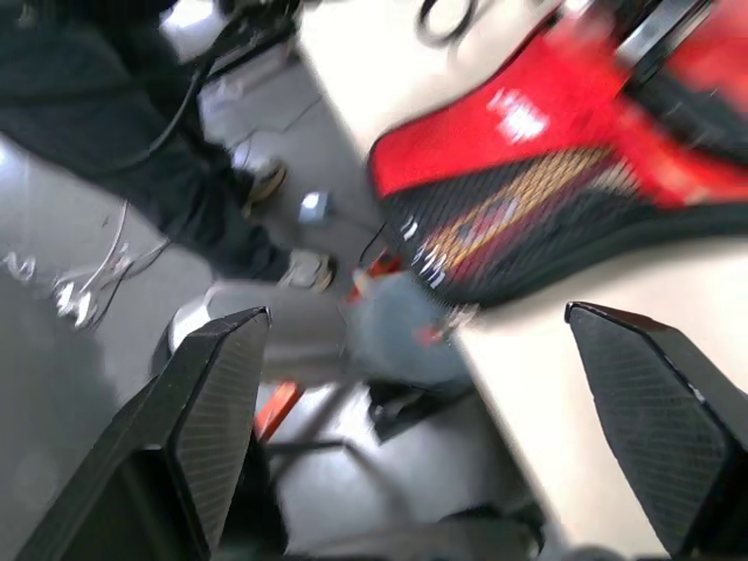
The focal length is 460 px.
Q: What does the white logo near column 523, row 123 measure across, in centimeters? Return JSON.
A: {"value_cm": 2.2}
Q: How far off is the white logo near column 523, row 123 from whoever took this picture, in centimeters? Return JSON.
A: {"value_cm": 23.1}
